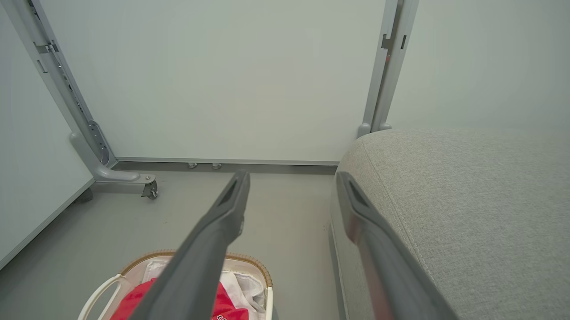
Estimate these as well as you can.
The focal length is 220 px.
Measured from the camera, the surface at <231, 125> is 0.804 meters away.
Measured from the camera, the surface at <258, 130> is 0.809 meters away.
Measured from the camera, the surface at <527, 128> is 0.733 meters away.
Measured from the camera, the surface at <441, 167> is 0.338 meters away.
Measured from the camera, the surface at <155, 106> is 0.774 meters away.
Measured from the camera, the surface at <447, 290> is 0.208 meters away.
